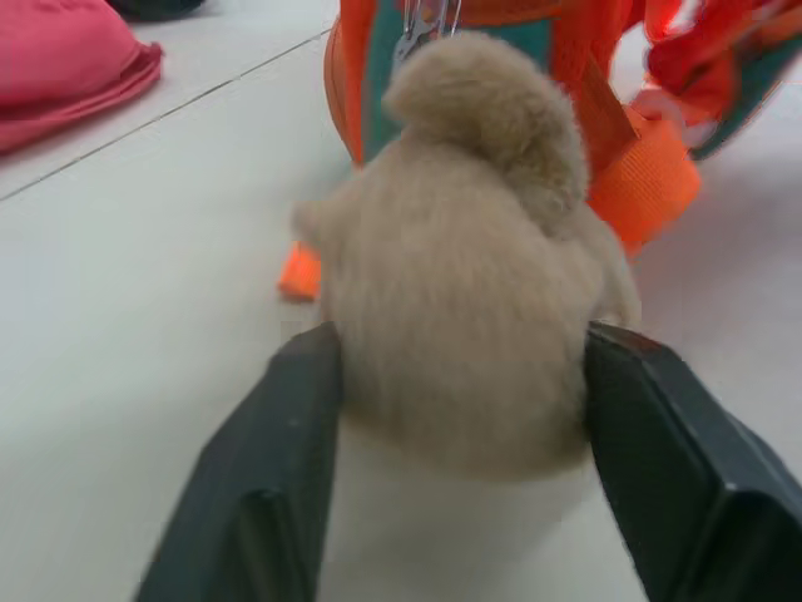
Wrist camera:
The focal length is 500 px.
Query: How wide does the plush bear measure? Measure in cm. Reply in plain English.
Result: I'd estimate 6.1cm.
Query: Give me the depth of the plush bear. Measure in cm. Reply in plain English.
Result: The camera is 8.3cm from the plush bear.
